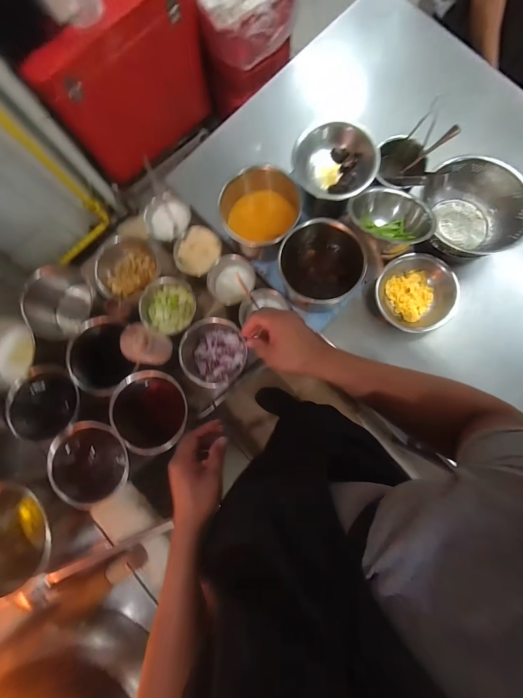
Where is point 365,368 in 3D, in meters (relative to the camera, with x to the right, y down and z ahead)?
(0.153, 0.030, 0.411)

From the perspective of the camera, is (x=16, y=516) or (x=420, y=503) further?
(x=16, y=516)

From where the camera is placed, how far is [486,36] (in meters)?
1.023

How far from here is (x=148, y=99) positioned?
1426mm

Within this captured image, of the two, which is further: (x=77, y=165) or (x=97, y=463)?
(x=77, y=165)

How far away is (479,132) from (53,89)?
1.466m

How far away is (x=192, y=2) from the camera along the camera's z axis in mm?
1121

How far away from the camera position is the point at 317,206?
0.687 m

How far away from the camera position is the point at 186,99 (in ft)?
4.862

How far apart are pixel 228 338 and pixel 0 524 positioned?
705 mm

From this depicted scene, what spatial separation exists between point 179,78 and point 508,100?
4.536 ft

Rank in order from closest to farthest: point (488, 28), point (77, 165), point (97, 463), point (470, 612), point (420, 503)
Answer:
point (470, 612), point (420, 503), point (97, 463), point (488, 28), point (77, 165)

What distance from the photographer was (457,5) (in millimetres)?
1047

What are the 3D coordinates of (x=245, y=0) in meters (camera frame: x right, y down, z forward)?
(-0.059, -1.350, 1.163)

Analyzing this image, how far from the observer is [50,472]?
0.634m

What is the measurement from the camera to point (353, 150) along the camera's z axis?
0.610 m

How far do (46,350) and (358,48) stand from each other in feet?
3.816

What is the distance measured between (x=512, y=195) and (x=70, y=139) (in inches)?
62.38

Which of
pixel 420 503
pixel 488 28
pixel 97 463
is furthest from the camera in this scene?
pixel 488 28

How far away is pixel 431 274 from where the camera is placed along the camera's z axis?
2.087 feet

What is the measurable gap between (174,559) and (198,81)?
1885 millimetres

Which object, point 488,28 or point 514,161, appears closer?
point 514,161

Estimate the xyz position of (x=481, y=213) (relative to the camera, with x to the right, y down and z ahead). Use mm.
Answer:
(514, -312, 662)
